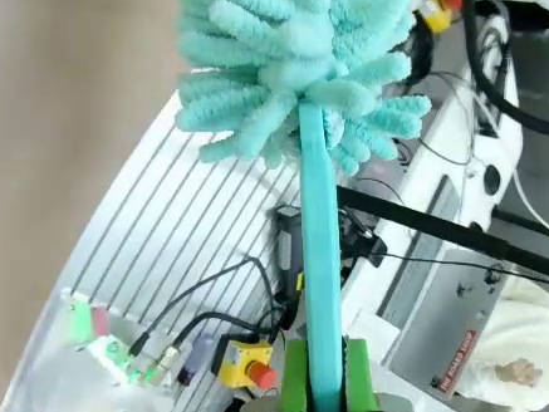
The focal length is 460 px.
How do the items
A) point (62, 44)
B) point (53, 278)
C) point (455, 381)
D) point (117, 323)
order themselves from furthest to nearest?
point (455, 381), point (117, 323), point (53, 278), point (62, 44)

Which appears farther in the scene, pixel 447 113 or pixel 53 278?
pixel 447 113

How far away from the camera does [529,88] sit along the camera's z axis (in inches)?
115.86

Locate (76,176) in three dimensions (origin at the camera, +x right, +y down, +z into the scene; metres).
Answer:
(-0.160, -0.026, 0.344)

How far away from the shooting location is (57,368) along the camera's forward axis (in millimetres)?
492

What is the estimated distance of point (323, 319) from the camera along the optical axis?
120mm

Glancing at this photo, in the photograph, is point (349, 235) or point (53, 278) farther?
point (349, 235)

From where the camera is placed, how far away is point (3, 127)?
0.29 m

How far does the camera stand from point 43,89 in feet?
0.99

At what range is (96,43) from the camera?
0.32 meters

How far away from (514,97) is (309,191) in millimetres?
1250

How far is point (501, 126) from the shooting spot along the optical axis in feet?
3.67

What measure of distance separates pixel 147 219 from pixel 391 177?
1.592 feet

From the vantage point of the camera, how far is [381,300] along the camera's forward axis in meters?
0.88

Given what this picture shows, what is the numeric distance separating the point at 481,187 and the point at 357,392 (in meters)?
1.17

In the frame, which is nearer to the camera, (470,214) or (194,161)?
(194,161)

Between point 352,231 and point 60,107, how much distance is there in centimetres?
57.5

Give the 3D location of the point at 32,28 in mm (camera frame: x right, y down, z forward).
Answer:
(-176, -131, 281)

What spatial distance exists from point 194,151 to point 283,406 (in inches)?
20.29

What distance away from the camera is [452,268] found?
1015mm

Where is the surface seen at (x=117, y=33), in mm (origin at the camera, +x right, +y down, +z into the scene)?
(-126, -138, 331)

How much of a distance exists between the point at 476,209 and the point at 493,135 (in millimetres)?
232

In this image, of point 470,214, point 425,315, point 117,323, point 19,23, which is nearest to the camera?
point 19,23
